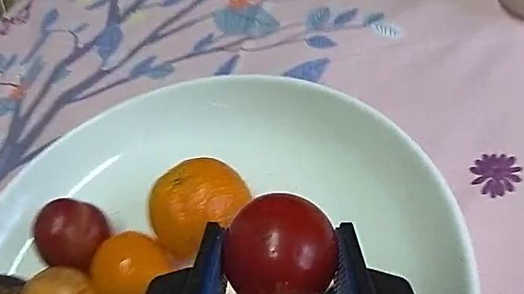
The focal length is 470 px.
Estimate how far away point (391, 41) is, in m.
0.299
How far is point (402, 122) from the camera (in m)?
0.248
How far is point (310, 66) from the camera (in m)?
0.301
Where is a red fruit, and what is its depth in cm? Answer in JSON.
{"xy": [282, 252], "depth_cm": 10.5}
